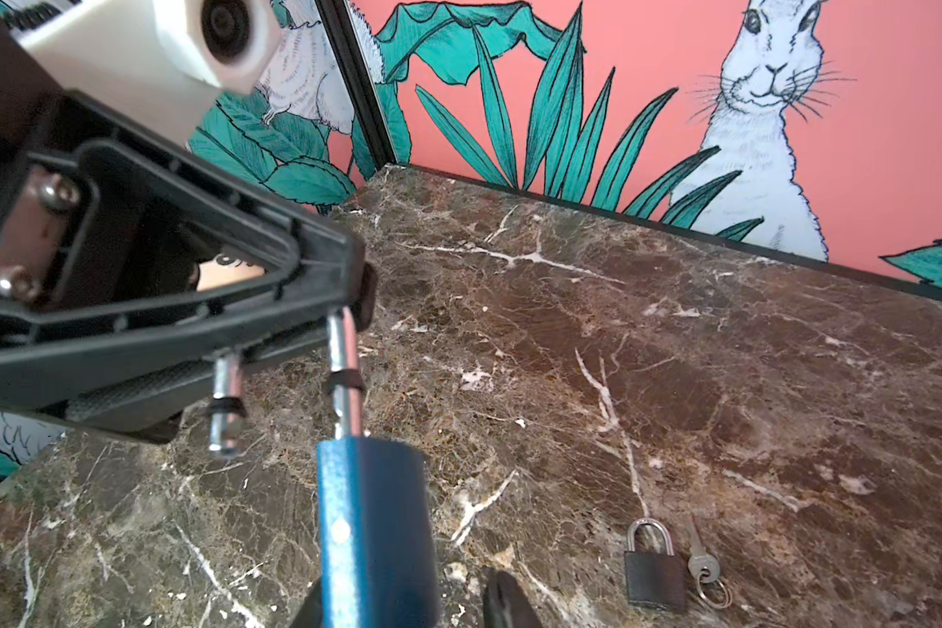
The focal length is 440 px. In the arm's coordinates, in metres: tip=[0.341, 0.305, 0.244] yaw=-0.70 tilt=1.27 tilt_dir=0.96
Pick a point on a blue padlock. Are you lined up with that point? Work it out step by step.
Blue padlock: at (372, 550)
Where the gripper would land if lowered straight down: (405, 596)
Gap right in the picture ≈ 0.001 m
Gap up in the picture ≈ -0.002 m
Picture right, in the arm's axes = (cos(yaw), sin(yaw)) = (cos(-0.70), sin(-0.70)) = (0.765, -0.644)
Picture up, in the arm's axes = (-sin(yaw), cos(yaw)) = (0.644, 0.765)
Move = gap right × picture right + gap up × picture up = 0.001 × (0.765, -0.644) + (-0.002) × (0.644, 0.765) = (-0.001, -0.002) m
Goal = tip + move = (0.341, 0.305) + (-0.001, -0.002) = (0.340, 0.303) m
Distance to move = √((-0.001)² + (-0.002)²) = 0.002 m
Lined up (within 0.02 m)? 0.002 < 0.02, so yes
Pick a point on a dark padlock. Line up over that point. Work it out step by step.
Dark padlock: at (654, 576)
Where the gripper would land if lowered straight down: (405, 596)
Gap right in the picture ≈ 0.095 m
Gap up in the picture ≈ 0.064 m
Picture right, in the arm's axes = (cos(yaw), sin(yaw)) = (cos(-0.70), sin(-0.70)) = (0.765, -0.644)
Picture up, in the arm's axes = (-sin(yaw), cos(yaw)) = (0.644, 0.765)
Move = gap right × picture right + gap up × picture up = 0.095 × (0.765, -0.644) + 0.064 × (0.644, 0.765) = (0.114, -0.012) m
Goal = tip + move = (0.341, 0.305) + (0.114, -0.012) = (0.455, 0.293) m
Distance to move = √(0.114² + (-0.012)²) = 0.115 m
Already lined up (within 0.02 m)? 0.115 ≥ 0.02, so no
